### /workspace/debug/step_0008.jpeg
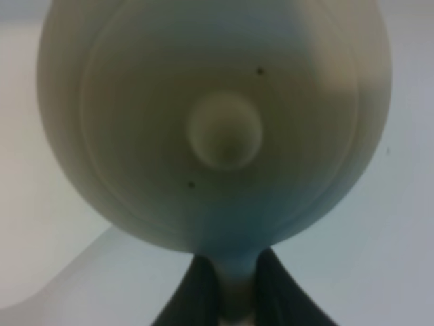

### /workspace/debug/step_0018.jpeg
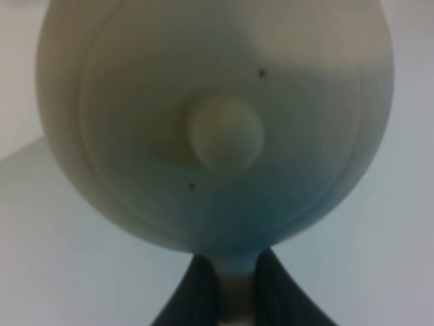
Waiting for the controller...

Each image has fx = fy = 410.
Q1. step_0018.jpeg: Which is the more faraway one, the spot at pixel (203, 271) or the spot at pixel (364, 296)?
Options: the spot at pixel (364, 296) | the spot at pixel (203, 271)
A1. the spot at pixel (364, 296)

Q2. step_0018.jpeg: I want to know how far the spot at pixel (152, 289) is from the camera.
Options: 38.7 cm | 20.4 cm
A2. 20.4 cm

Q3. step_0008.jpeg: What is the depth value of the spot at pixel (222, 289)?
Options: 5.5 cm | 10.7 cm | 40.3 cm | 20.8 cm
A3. 10.7 cm

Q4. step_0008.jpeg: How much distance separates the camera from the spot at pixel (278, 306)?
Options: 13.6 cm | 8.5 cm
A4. 8.5 cm

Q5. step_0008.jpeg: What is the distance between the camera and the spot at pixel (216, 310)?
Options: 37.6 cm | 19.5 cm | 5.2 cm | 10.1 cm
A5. 10.1 cm

